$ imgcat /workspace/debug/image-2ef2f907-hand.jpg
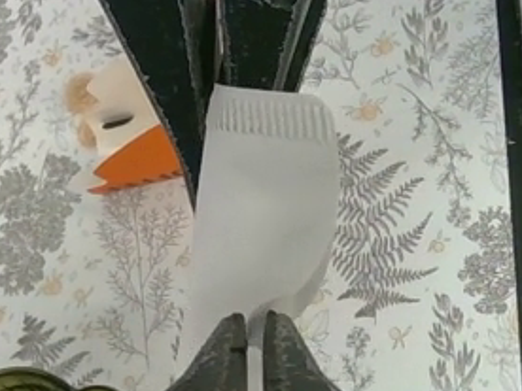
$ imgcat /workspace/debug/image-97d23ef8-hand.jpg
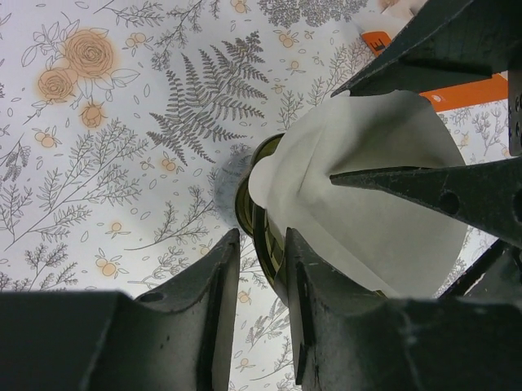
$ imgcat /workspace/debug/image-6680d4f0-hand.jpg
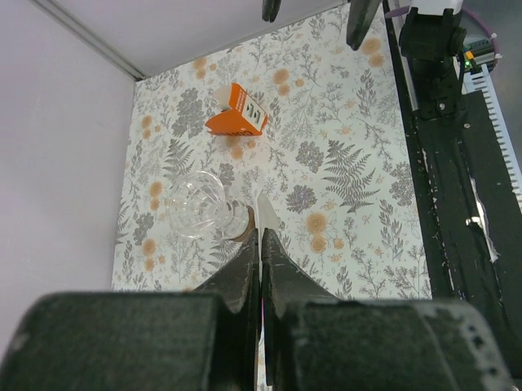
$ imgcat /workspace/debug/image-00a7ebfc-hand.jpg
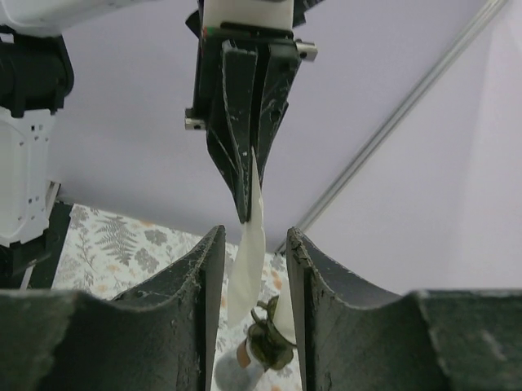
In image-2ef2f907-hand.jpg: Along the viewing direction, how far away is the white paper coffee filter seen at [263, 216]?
15.1 centimetres

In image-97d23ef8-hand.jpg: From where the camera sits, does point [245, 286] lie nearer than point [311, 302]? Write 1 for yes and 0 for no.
0

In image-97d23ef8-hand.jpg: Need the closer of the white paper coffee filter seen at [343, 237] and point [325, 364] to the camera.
Point [325, 364]

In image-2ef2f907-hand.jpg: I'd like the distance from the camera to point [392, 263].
56.6 centimetres

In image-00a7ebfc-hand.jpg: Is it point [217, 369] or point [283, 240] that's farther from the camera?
Point [283, 240]

